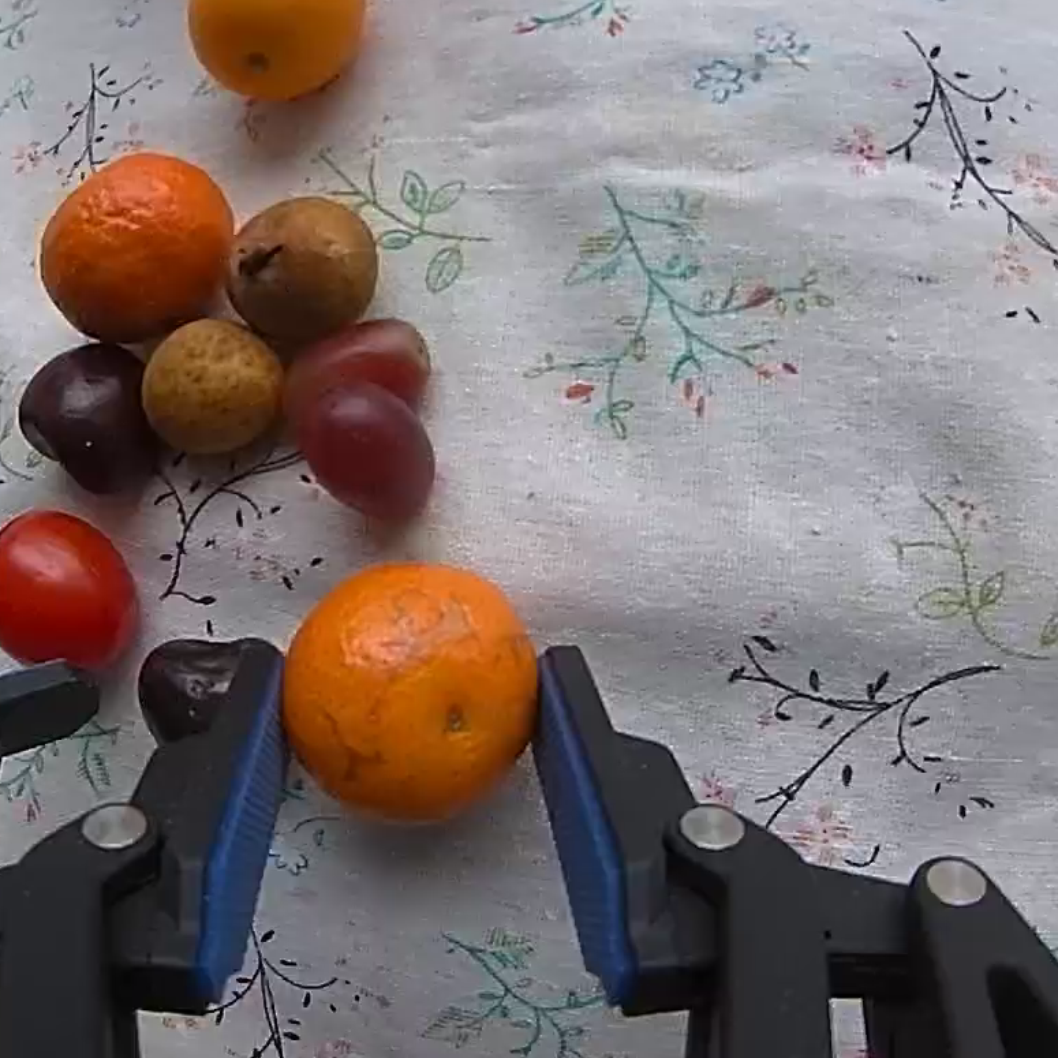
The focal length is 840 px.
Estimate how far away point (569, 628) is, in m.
0.13
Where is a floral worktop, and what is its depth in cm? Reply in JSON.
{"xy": [885, 86], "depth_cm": 12.8}
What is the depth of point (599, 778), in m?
0.09
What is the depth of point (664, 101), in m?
0.14
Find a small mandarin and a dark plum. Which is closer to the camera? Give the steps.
Small mandarin: at (410, 690), depth ≈ 10.6 cm
Dark plum: at (195, 683), depth ≈ 13.5 cm
Depths: 10.6 < 13.5
Closer to the camera: small mandarin
